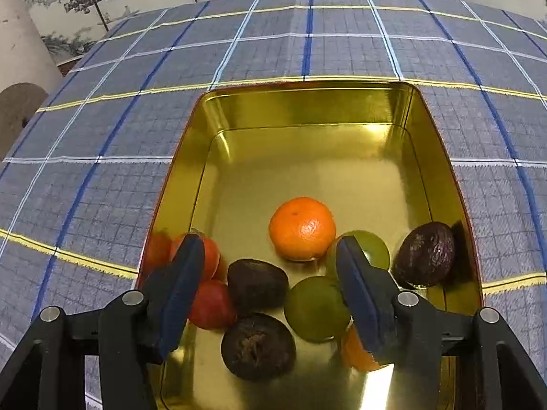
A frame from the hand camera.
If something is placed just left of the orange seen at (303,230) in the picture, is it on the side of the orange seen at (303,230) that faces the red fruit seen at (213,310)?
yes
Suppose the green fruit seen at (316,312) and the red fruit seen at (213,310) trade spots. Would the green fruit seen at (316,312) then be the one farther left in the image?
yes
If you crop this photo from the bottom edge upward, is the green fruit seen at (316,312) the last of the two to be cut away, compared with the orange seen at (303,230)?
no
